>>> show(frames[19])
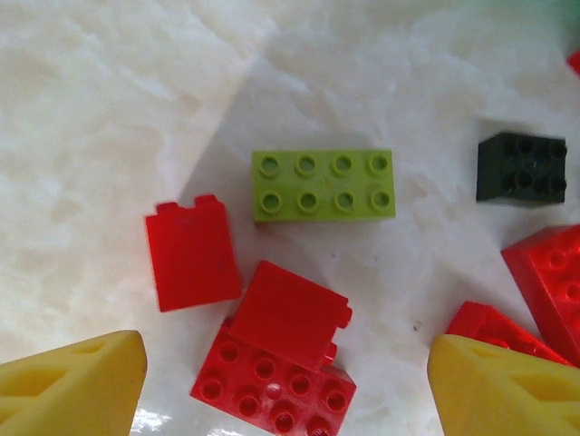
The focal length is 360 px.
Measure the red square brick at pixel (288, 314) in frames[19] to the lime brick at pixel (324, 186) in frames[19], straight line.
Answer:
56 millimeters
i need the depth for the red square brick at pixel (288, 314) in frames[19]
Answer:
139 millimeters
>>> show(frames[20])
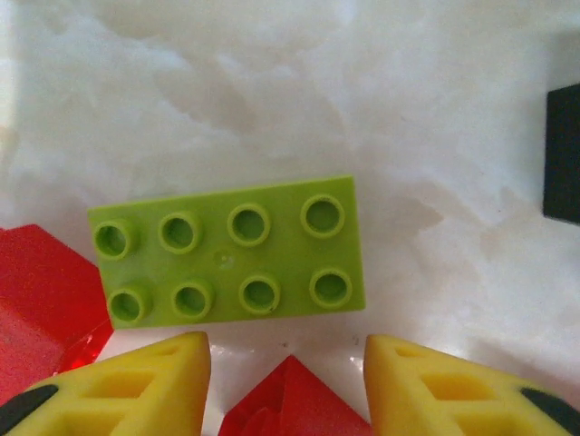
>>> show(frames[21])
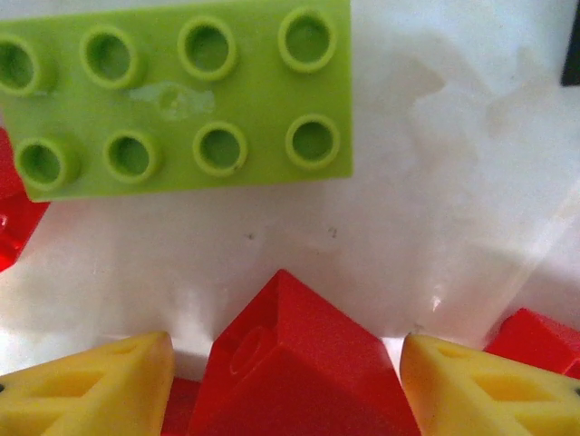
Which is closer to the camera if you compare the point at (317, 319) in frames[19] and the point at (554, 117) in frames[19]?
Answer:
The point at (317, 319) in frames[19]
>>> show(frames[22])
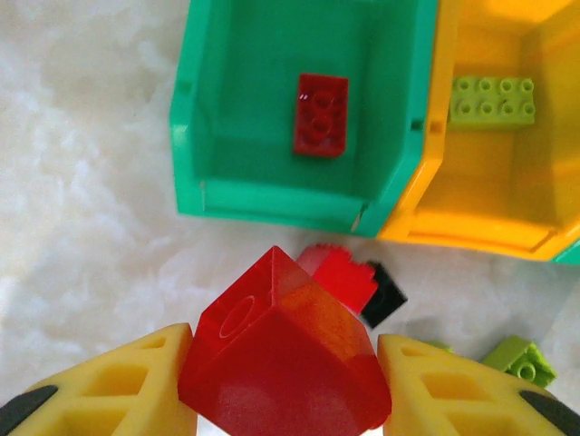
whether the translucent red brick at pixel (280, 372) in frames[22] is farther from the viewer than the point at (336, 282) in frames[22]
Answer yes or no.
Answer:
No
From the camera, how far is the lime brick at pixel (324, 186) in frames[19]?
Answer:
156 millimeters
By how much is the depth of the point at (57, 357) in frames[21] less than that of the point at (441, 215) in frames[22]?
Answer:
104 millimeters
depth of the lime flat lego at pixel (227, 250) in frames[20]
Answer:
81 millimeters
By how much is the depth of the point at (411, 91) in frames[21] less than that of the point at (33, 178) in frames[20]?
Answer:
24 millimeters
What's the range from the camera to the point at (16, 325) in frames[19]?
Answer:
161 millimeters
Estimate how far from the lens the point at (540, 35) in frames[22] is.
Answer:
253 millimeters
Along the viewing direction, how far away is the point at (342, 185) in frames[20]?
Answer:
77 millimeters
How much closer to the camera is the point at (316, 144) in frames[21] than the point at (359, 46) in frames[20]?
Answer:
27 millimeters
